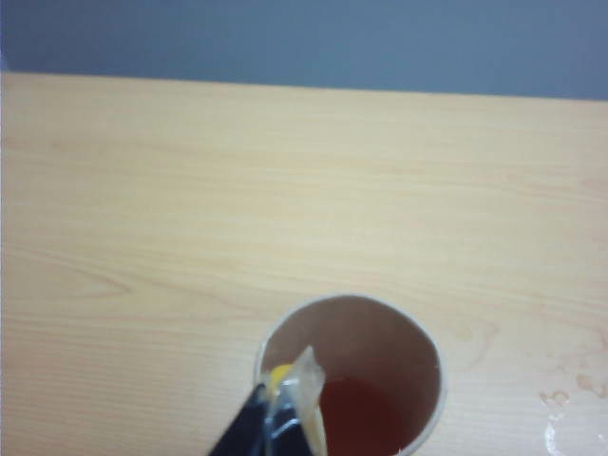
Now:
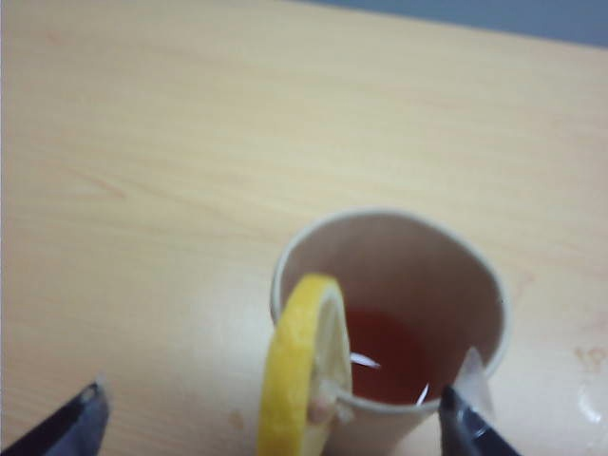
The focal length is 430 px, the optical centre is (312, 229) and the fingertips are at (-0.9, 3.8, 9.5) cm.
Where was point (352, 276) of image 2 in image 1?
[327, 351]
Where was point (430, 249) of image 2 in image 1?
[386, 325]
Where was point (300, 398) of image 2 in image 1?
out of view
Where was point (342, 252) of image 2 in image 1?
[315, 332]
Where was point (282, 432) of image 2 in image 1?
out of view
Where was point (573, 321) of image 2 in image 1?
[538, 367]
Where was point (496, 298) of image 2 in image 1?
[436, 364]
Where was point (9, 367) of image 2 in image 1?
out of view
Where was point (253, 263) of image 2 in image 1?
[247, 341]
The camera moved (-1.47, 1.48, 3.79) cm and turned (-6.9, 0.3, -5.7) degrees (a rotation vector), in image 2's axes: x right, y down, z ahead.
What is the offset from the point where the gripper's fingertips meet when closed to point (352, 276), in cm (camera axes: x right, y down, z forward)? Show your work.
Same point in image 1: (327, 351)
Lens distortion: small
Without the rotation = (327, 351) rotated by (6.9, -0.3, 5.7) degrees = (315, 297)
Disparity in x = 315 - 352 = -37 px
Pixels from centre = 315 - 312 = 3 px
Depth = (focal length * move right - pixels from centre * move ahead) / disparity = (430 * (-1.47) - 3 * 3.79) / (-37) = (-632.1 - 11.37) / (-37) = -643.47 / (-37) = 17.4 cm
Right of the camera = (x - centre x) * depth / focal length = (352 - 312) * 17.4 / 430 = 1.6 cm
Down from the camera = (y - centre y) * depth / focal length = (276 - 229) * 17.4 / 430 = 1.9 cm
Offset = (right, down, depth) - fingertips = (1.6, 1.9, 17.4) - (-0.9, 3.8, 9.5) = (2.5, -1.9, 7.9) cm
Is that point where the fingertips would close? no
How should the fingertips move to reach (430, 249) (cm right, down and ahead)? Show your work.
Same point in image 1: (386, 325)
Lens distortion: small
Without the rotation = (386, 325) rotated by (6.9, -0.3, 5.7) degrees = (375, 278)
Disparity in x = 375 - 430 = -55 px
Pixels from centre = 375 - 312 = 63 px
Depth = (focal length * move right - pixels from centre * move ahead) / disparity = (430 * (-1.47) - 63 * 3.79) / (-55) = (-632.1 - 238.77) / (-55) = -870.87 / (-55) = 15.8 cm
Right of the camera = (x - centre x) * depth / focal length = (430 - 312) * 15.8 / 430 = 4.3 cm
Down from the camera = (y - centre y) * depth / focal length = (249 - 229) * 15.8 / 430 = 0.7 cm
Offset = (right, down, depth) - fingertips = (4.3, 0.7, 15.8) - (-0.9, 3.8, 9.5) = (5.2, -3.1, 6.3) cm
Is that point where the fingertips would close? no
